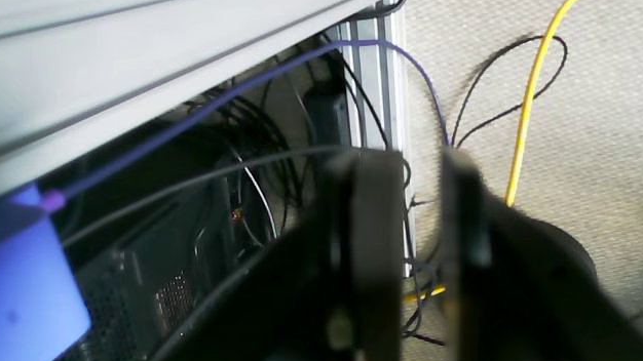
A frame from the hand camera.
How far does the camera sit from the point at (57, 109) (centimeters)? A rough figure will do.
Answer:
About 19 centimeters from the camera.
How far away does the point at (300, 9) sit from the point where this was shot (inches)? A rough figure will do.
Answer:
14 inches, roughly.
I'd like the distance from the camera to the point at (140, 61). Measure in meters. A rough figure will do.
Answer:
About 0.22 meters from the camera.
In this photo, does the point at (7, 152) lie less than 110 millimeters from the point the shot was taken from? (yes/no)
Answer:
no
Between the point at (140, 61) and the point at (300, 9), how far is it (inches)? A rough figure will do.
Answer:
Estimated: 6 inches.
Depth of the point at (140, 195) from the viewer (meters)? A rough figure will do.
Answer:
The depth is 0.59 meters.
